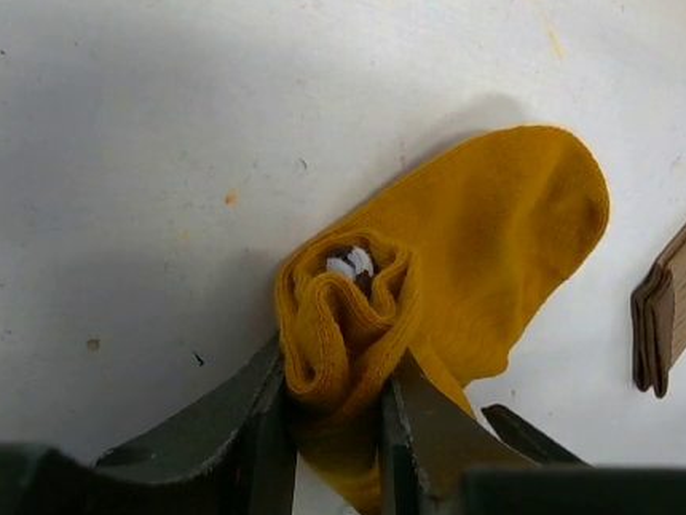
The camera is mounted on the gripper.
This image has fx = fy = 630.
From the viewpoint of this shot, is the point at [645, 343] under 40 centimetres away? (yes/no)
yes
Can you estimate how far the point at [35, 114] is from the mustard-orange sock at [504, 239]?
about 13.2 centimetres
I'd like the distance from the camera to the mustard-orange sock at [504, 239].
about 19.2 centimetres
